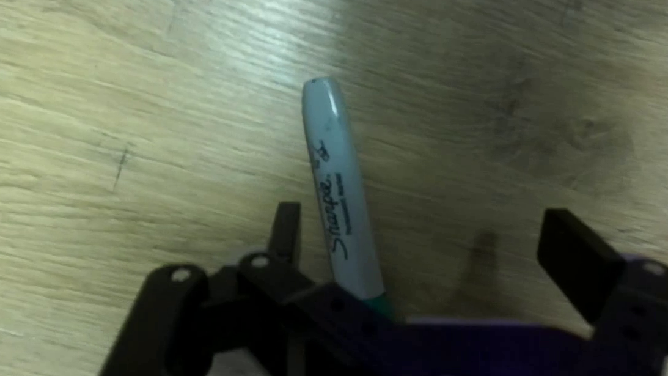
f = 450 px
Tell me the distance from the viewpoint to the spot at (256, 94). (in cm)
19 cm
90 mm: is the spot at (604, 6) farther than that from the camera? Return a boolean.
true
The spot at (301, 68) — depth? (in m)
0.19 m
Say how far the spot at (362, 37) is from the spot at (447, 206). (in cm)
8 cm
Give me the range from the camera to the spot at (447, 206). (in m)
0.20 m
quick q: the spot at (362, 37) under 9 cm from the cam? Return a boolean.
false
